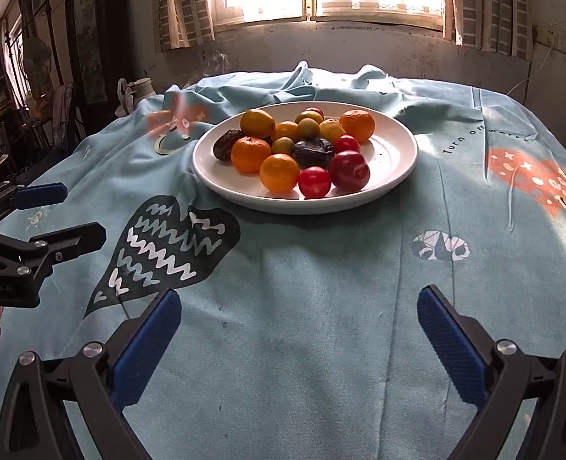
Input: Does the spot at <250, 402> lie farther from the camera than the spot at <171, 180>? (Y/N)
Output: N
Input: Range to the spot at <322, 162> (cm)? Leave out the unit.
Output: 28.7
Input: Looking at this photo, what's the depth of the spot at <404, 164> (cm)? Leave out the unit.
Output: 25.8
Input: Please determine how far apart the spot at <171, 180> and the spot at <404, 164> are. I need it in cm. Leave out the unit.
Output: 26.2
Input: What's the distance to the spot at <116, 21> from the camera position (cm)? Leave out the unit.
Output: 106.9
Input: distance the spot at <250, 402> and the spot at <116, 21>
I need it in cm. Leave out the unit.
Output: 183.1
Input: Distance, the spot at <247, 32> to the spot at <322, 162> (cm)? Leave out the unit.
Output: 111.5
